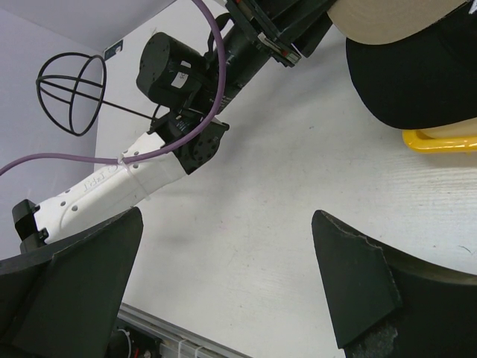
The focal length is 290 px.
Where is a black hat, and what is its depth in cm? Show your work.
Pixel: (416, 81)
Edge pixels: (410, 36), (437, 126)
Apparent span = √((437 − 410)² + (126 − 36)²) = 94 px
Real span ≈ 8.1 cm
Distance = focal length × real span / apparent span = 290 × 8.1 / 94 = 25.0 cm
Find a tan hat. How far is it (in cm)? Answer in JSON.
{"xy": [368, 22], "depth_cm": 26.4}
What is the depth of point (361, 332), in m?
0.091
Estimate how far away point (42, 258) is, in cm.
8.2
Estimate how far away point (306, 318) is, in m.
0.391
